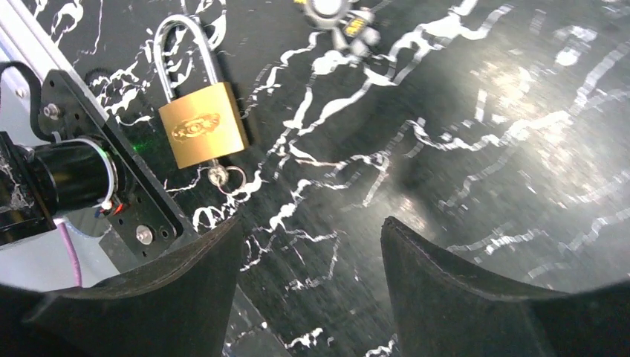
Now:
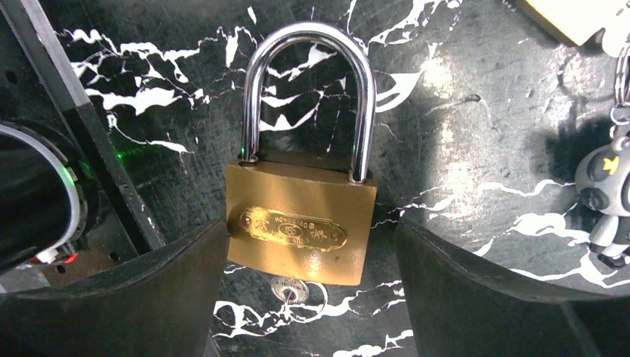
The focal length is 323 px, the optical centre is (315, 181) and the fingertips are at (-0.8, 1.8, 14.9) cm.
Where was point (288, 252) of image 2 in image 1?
[198, 142]
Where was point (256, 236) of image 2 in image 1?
[182, 140]
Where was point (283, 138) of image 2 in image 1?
[185, 86]
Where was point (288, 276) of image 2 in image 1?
[204, 158]
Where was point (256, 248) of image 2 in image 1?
[185, 148]
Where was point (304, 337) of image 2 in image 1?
[248, 216]
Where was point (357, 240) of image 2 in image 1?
[226, 117]
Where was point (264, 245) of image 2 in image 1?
[187, 143]
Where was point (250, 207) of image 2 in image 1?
[174, 125]
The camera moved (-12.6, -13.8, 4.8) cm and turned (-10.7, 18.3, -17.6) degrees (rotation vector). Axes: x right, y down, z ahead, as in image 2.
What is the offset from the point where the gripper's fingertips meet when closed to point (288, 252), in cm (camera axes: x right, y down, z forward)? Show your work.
Match in image 1: (198, 142)
Lens distortion: small
Corrected for the turn = (198, 142) rotated by (10.7, -18.3, 17.6) degrees = (85, 3)
Shift in y = 3 - 252 = -249 px
Pixels from centre = 3 - 181 = -178 px
Depth = (focal length * move down - pixels from centre * move ahead) / shift = (323 * (-13.8) - (-178) * 4.8) / (-249) = (-4457.4 - (-854.4)) / (-249) = -3603 / (-249) = 14.5 cm
Right of the camera = (x - centre x) * depth / focal length = (288 - 315) * 14.5 / 323 = -1.2 cm
Down from the camera = (y - centre y) * depth / focal length = (252 - 181) * 14.5 / 323 = 3.2 cm
Offset = (right, down, depth) - fingertips = (-1.2, 3.2, 14.5) - (-0.8, 1.8, 14.9) = (-0.4, 1.4, -0.4) cm
Is that point where the fingertips would close? yes
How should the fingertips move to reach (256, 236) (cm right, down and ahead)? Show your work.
Match in image 1: (182, 140)
Lens distortion: small
Corrected for the turn = (182, 140) rotated by (10.7, -18.3, 17.6) degrees = (62, -8)
Shift in y = -8 - 236 = -244 px
Pixels from centre = -8 - 181 = -189 px
Depth = (focal length * move down - pixels from centre * move ahead) / shift = (323 * (-13.8) - (-189) * 4.8) / (-244) = (-4457.4 - (-907.2)) / (-244) = -3550.2 / (-244) = 14.5 cm
Right of the camera = (x - centre x) * depth / focal length = (256 - 315) * 14.5 / 323 = -2.6 cm
Down from the camera = (y - centre y) * depth / focal length = (236 - 181) * 14.5 / 323 = 2.5 cm
Offset = (right, down, depth) - fingertips = (-2.6, 2.5, 14.5) - (-0.8, 1.8, 14.9) = (-1.8, 0.7, -0.4) cm
Is that point where the fingertips would close? yes
